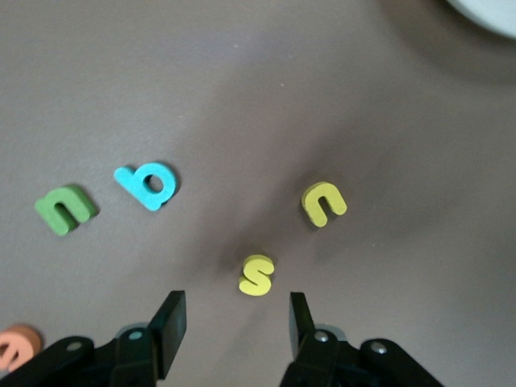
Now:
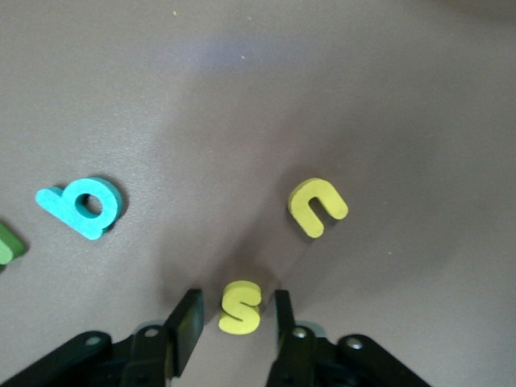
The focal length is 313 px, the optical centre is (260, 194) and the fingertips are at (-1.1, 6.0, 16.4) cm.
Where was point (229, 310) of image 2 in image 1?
[248, 276]
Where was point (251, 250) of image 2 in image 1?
[269, 231]
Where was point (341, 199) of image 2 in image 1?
[342, 200]
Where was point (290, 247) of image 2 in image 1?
[299, 233]
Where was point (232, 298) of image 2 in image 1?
[251, 267]
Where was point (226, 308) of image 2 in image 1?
[246, 274]
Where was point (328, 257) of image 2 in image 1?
[327, 243]
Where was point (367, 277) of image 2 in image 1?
[354, 262]
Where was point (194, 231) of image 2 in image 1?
[227, 212]
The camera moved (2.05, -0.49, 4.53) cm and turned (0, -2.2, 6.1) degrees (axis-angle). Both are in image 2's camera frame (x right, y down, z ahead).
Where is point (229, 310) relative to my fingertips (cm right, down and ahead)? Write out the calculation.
In image 1: (248, 276)
Lens distortion: small
Without the rotation = (248, 276) rotated by (0, 2.2, -6.1) degrees = (269, 276)
Disparity in x = 269 − 229 = 40 px
Pixels from centre = 269 − 260 = 9 px
Depth = (focal length × move right − pixels from centre × move ahead) ÷ disparity = (313 × 2.05 − 9 × 4.53) ÷ 40 = (641.65 − 40.77) ÷ 40 = 600.88 ÷ 40 = 15.0 cm
Right of the camera = (x − centre x) × depth ÷ focal length = (229 − 260) × 15.0 ÷ 313 = -1.5 cm
Down from the camera = (y − centre y) × depth ÷ focal length = (310 − 194) × 15.0 ÷ 313 = 5.6 cm
From the fingertips = (right, down, depth) − fingertips = (-1.5, 5.6, 15.0) − (-1.1, 6.0, 16.4) = (-0.4, -0.4, -1.4) cm
Between the fingers? yes
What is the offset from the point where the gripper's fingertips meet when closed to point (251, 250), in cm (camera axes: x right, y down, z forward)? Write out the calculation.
In image 1: (269, 231)
Lens distortion: small
Without the rotation = (269, 231) rotated by (0, 2.2, -6.1) degrees = (285, 229)
Disparity in x = 285 − 251 = 34 px
Pixels from centre = 285 − 260 = 25 px
Depth = (focal length × move right − pixels from centre × move ahead) ÷ disparity = (313 × 2.05 − 25 × 4.53) ÷ 34 = (641.65 − 113.25) ÷ 34 = 528.4 ÷ 34 = 15.5 cm
Right of the camera = (x − centre x) × depth ÷ focal length = (251 − 260) × 15.5 ÷ 313 = -0.4 cm
Down from the camera = (y − centre y) × depth ÷ focal length = (250 − 194) × 15.5 ÷ 313 = 2.8 cm
From the fingertips = (right, down, depth) − fingertips = (-0.4, 2.8, 15.5) − (-1.1, 6.0, 16.4) = (0.7, -3.2, -0.9) cm
Between the fingers? no
